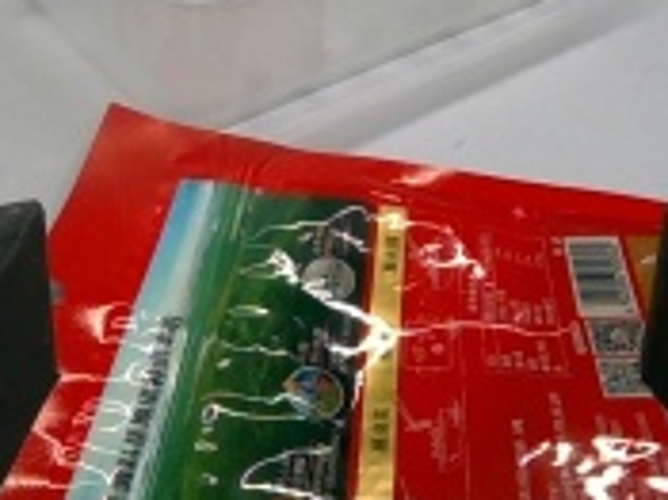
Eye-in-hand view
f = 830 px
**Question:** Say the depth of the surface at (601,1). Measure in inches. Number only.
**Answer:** 14

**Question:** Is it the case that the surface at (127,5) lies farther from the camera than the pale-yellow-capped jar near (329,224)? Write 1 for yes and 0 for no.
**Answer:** not in view

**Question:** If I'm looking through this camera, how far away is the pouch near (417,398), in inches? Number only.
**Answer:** 8

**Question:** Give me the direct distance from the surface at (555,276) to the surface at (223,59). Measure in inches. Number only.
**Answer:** 5

